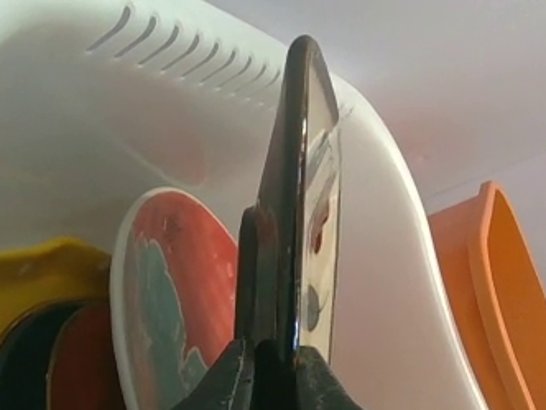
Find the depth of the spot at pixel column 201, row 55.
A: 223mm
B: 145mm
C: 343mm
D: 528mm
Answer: A
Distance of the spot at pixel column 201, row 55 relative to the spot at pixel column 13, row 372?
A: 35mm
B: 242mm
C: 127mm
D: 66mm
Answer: C
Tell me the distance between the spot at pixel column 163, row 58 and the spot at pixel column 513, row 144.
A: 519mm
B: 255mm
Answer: A
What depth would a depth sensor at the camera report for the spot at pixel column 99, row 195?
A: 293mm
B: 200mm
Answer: A
